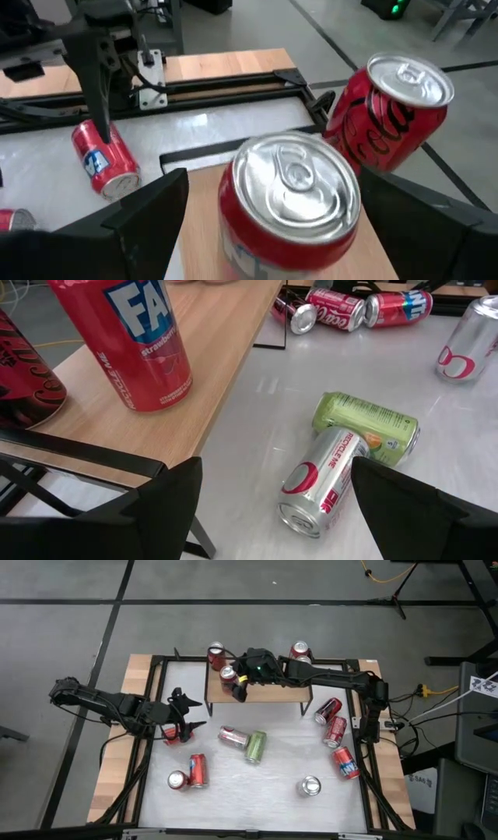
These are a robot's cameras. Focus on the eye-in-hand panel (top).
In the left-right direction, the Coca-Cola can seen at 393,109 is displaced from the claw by 3.0 inches to the right.
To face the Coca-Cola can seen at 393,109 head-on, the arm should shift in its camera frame up.
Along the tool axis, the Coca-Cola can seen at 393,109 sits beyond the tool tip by 2.1 inches.
